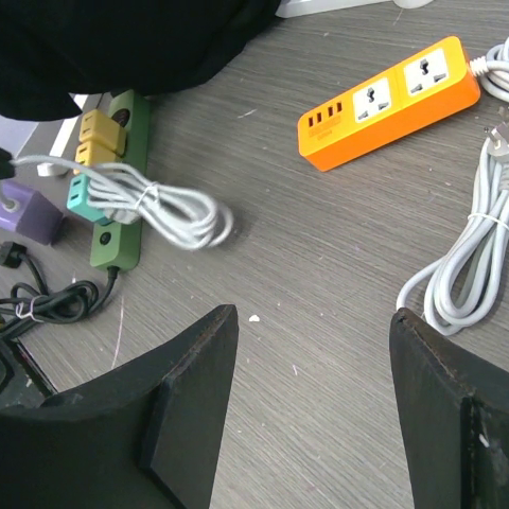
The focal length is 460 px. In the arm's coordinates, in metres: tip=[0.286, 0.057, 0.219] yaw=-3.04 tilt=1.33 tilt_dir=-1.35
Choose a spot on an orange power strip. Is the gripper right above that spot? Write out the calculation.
Orange power strip: at (414, 94)
Going straight down, the gripper lands at: (438, 398)
Gap right in the image ≈ 0.016 m (as if seen from straight overhead; perspective puts the point's pixel left of the landing spot)
Gap up in the image ≈ 0.225 m
Image right, in the arm's axes = (cos(yaw), sin(yaw)) = (cos(-3.04), sin(-3.04)) = (-0.995, -0.101)
Image up, in the arm's axes = (-sin(yaw), cos(yaw)) = (0.101, -0.995)
Move = gap right * image right + gap up * image up = 0.016 * (-0.995, -0.101) + 0.225 * (0.101, -0.995) = (0.007, -0.225) m
Target = tip + move = (0.286, 0.057) + (0.007, -0.225) = (0.293, -0.168) m
Distance to move = sqrt(0.007^2 + (-0.225)^2) = 0.225 m
Lined up (within 0.02 m)? 0.225 >= 0.02, so no
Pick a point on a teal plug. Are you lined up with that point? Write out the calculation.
Teal plug: at (76, 204)
Going straight down, the gripper lands at: (438, 398)
Gap right in the image ≈ -0.334 m
Gap up in the image ≈ 0.204 m
Image right, in the arm's axes = (cos(yaw), sin(yaw)) = (cos(-3.04), sin(-3.04)) = (-0.995, -0.101)
Image up, in the arm's axes = (-sin(yaw), cos(yaw)) = (0.101, -0.995)
Move = gap right * image right + gap up * image up = -0.334 * (-0.995, -0.101) + 0.204 * (0.101, -0.995) = (0.353, -0.169) m
Target = tip + move = (0.286, 0.057) + (0.353, -0.169) = (0.639, -0.112) m
Distance to move = sqrt(0.353^2 + (-0.169)^2) = 0.391 m
Lined up (within 0.02 m)? 0.391 >= 0.02, so no
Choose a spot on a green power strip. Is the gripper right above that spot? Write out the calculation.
Green power strip: at (118, 238)
Going straight down, the gripper lands at: (438, 398)
Gap right in the image ≈ -0.321 m
Gap up in the image ≈ 0.185 m
Image right, in the arm's axes = (cos(yaw), sin(yaw)) = (cos(-3.04), sin(-3.04)) = (-0.995, -0.101)
Image up, in the arm's axes = (-sin(yaw), cos(yaw)) = (0.101, -0.995)
Move = gap right * image right + gap up * image up = -0.321 * (-0.995, -0.101) + 0.185 * (0.101, -0.995) = (0.338, -0.152) m
Target = tip + move = (0.286, 0.057) + (0.338, -0.152) = (0.624, -0.095) m
Distance to move = sqrt(0.338^2 + (-0.152)^2) = 0.371 m
Lined up (within 0.02 m)? 0.371 >= 0.02, so no
